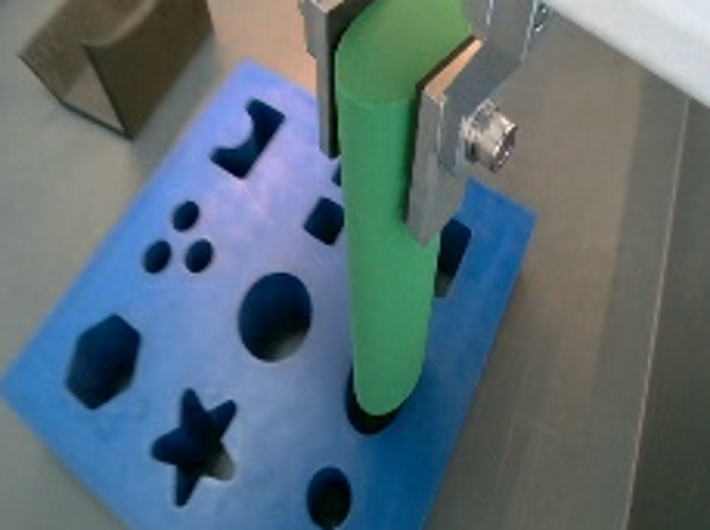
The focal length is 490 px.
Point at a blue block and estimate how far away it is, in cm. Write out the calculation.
Location: (196, 376)
Edge pixels: (89, 268), (446, 462)
Apparent span = sqrt((446 - 89)^2 + (462 - 268)^2) = 406 px
True span ≈ 22.5 cm
Distance from the camera = focal length * true span / apparent span = 490 * 22.5 / 406 = 27.2 cm
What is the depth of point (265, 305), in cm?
30.2
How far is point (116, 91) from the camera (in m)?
0.372
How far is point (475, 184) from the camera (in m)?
0.306
